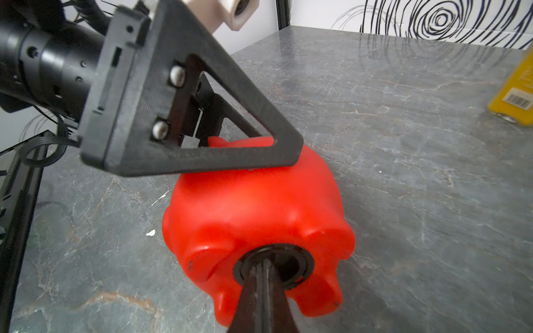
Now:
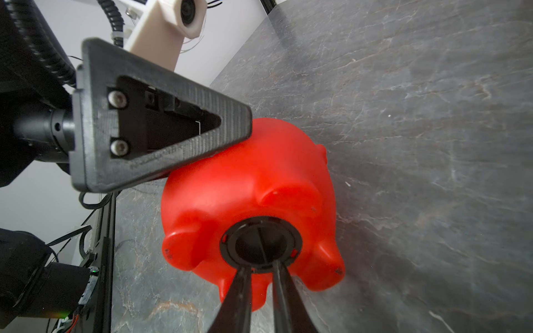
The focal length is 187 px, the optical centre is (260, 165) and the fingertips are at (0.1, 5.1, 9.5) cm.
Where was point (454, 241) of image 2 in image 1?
[418, 291]
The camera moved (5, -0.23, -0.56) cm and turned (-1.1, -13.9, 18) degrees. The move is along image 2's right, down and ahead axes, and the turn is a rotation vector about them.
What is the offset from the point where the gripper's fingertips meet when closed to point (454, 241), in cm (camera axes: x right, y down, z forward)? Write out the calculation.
Same point in image 1: (418, 291)
Lens distortion: small
Corrected for the turn = (418, 291) rotated by (1.1, 13.9, -18) degrees = (562, 246)
Disparity in x = 562 - 454 = 108 px
Pixels from centre = 562 - 260 = 302 px
Depth = (focal length * move right - pixels from centre * move ahead) / disparity = (187 * 5 - 302 * (-0.56)) / 108 = (935 - (-169.12)) / 108 = 1104.12 / 108 = 10.2 cm
Right of the camera ~ 10.6 cm
Down from the camera ~ 3.8 cm
Offset = (right, down, depth) - fingertips = (10.6, 3.8, 10.2) - (0.1, 5.1, 9.5) = (10.5, -1.3, 0.7) cm
Would closing now pinch that exact spot? no
